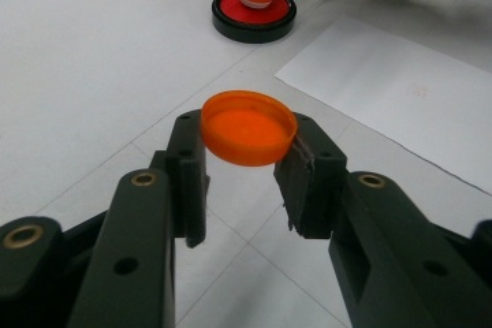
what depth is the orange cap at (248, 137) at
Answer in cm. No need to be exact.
The orange cap at (248, 137) sits about 10 cm away.
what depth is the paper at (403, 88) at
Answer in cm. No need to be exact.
The paper at (403, 88) sits about 20 cm away.
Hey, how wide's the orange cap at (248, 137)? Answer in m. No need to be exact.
0.03 m wide.
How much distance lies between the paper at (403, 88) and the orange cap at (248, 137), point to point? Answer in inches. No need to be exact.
6 in
